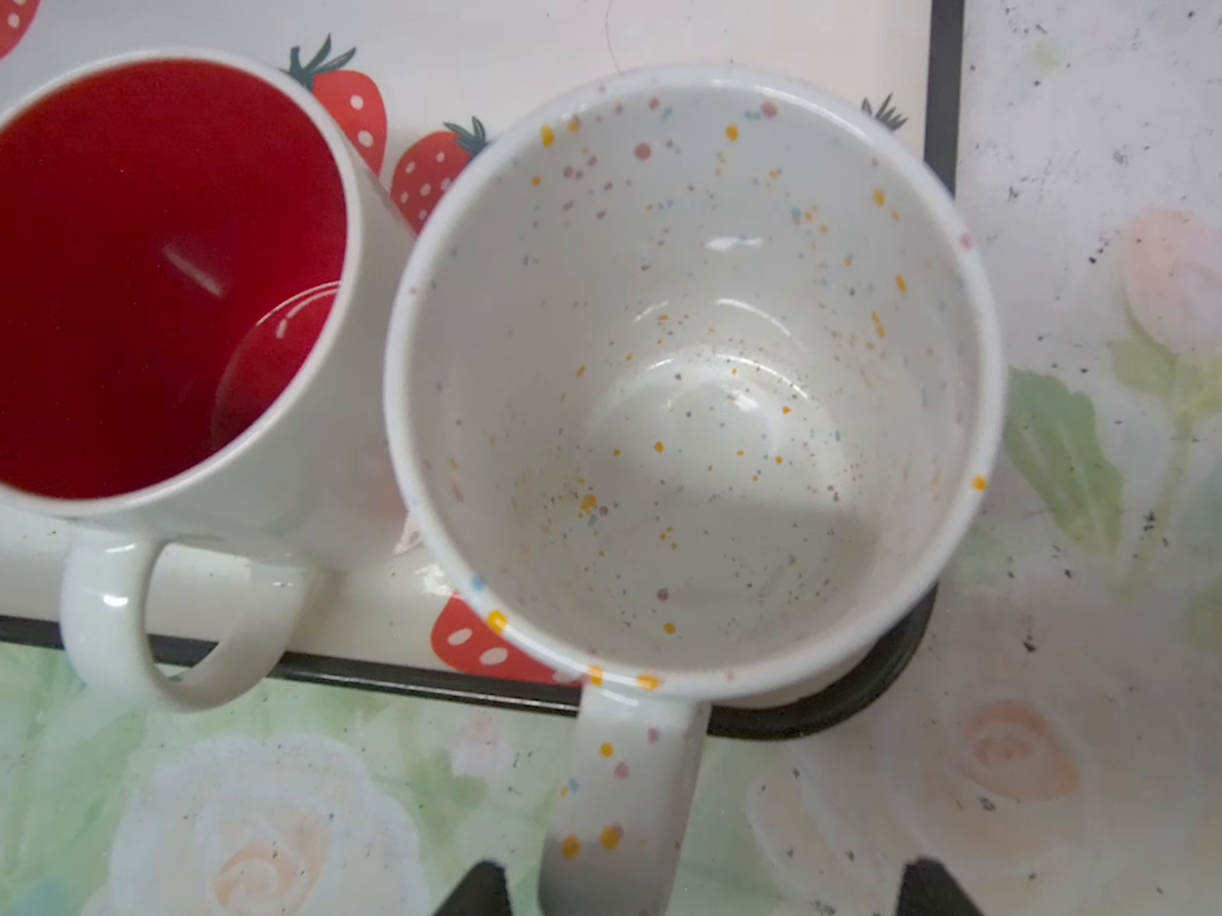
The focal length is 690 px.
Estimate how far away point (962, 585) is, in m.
0.188
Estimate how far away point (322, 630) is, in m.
0.184
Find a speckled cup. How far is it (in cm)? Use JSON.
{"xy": [698, 360], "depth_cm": 18.4}
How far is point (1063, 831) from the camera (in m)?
0.176
